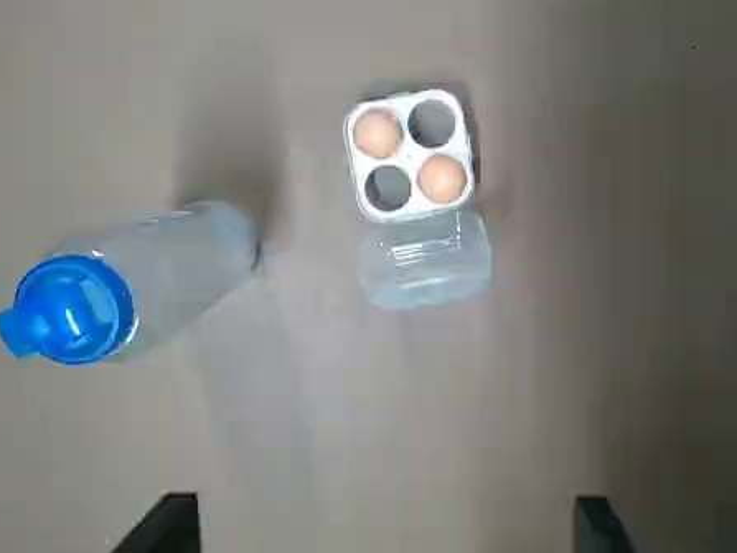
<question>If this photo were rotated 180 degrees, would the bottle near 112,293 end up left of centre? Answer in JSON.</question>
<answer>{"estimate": "no"}</answer>
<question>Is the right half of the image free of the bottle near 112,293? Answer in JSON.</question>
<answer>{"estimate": "yes"}</answer>
